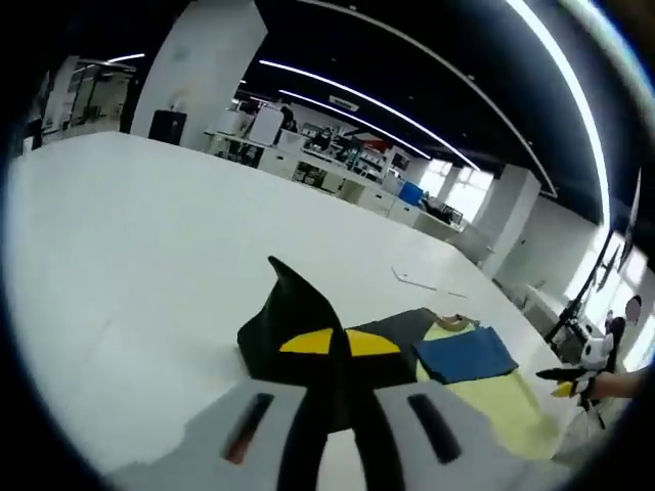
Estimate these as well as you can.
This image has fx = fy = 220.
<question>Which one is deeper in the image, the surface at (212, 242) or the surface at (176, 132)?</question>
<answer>The surface at (176, 132), I'd say.</answer>
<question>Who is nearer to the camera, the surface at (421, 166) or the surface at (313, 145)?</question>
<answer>The surface at (313, 145) is closer.</answer>
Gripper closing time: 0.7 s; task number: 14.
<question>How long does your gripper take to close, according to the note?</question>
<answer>0.7 s</answer>
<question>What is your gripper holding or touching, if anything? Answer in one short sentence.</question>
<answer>My gripper seems to be at the dark cloth part of the garment on the table.</answer>
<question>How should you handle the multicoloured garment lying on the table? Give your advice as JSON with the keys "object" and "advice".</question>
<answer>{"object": "multicoloured garment", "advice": "Pinch the cloth gently near an edge and move it slowly so it doesn't bunch up or stretch."}</answer>
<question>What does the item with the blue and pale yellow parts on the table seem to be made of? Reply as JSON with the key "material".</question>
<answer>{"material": "fabric"}</answer>
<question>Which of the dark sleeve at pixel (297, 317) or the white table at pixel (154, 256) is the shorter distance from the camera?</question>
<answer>The dark sleeve is closer to the camera.</answer>
